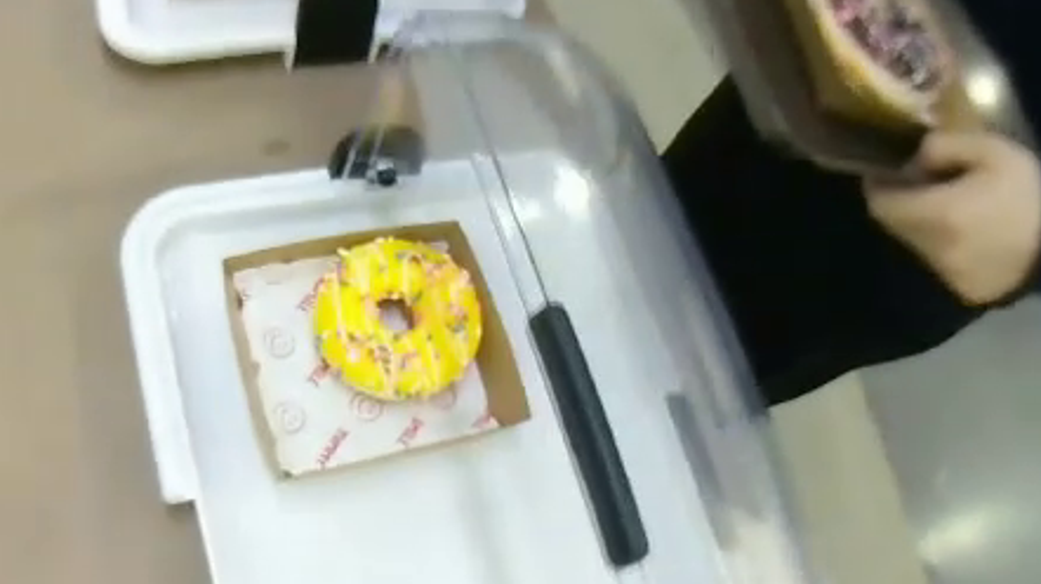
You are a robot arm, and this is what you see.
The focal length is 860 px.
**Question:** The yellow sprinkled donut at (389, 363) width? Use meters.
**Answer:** 0.092 meters

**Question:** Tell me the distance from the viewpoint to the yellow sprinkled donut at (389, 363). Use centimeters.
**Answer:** It's about 45.2 centimeters away.

